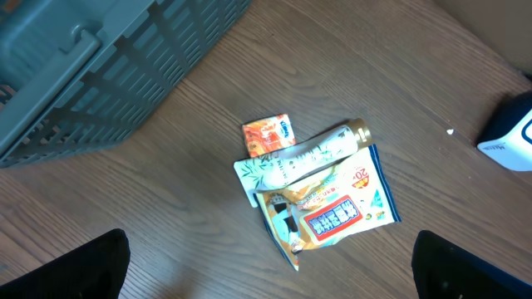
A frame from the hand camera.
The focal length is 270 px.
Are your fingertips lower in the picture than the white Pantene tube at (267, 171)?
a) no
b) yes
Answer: b
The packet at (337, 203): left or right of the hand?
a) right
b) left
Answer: a
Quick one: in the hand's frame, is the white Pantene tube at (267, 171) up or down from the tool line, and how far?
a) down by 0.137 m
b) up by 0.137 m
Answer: a
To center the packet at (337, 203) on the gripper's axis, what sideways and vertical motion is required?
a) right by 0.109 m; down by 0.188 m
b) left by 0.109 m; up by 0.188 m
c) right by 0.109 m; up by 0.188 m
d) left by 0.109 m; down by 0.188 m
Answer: a
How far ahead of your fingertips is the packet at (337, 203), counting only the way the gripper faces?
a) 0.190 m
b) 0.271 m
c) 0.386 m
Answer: b
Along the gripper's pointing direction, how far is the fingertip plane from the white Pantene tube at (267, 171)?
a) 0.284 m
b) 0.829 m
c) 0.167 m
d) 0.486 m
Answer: a
